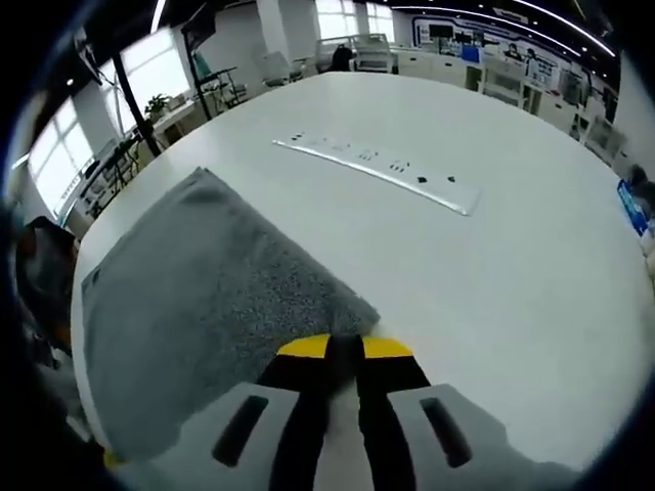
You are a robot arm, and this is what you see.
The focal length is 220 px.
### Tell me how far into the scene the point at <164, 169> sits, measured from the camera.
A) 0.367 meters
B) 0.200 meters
A

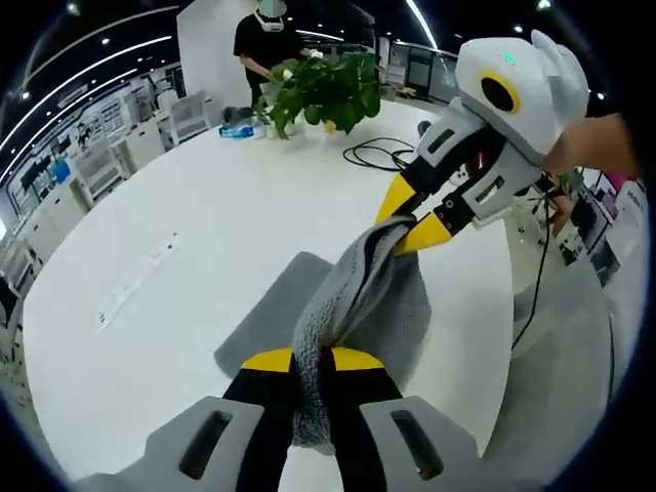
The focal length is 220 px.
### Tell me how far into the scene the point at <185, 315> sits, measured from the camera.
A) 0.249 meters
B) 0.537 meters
A

